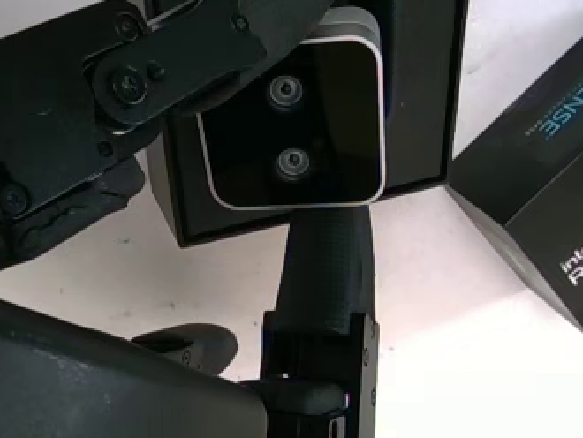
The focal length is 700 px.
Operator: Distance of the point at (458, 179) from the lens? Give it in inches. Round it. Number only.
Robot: 10
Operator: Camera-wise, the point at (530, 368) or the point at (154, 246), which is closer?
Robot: point at (154, 246)
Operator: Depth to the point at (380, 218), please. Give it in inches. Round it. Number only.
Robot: 11
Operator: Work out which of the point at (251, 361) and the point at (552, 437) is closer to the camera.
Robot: point at (251, 361)
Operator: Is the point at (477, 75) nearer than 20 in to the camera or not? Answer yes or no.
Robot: Yes.
